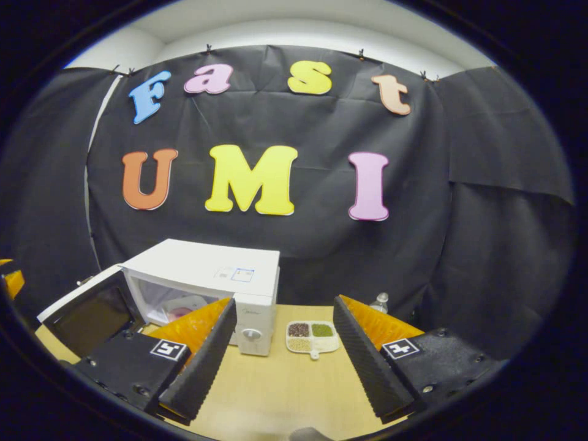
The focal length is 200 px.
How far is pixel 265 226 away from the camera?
2.549 ft

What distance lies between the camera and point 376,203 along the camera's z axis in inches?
30.05

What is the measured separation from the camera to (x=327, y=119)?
712 mm

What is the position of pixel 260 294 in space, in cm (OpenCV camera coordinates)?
(-6.6, 17.3, 37.0)

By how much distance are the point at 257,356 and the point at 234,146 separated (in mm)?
833

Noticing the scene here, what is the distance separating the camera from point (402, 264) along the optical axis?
2.676 ft

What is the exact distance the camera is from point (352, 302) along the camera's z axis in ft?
0.42

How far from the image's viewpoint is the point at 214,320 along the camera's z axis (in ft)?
0.33

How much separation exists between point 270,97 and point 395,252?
0.96m

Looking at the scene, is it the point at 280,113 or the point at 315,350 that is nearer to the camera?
the point at 315,350

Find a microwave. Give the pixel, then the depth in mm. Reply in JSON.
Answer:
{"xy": [208, 272], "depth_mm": 433}

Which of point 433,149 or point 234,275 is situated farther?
point 433,149

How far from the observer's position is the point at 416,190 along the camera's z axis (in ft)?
2.47

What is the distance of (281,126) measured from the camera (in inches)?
28.08

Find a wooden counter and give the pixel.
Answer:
[275,386]

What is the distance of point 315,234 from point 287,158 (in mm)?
360

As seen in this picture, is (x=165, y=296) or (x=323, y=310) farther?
(x=323, y=310)

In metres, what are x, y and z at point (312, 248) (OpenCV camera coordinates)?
(0.076, 0.130, 0.796)

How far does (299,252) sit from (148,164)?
0.81 meters
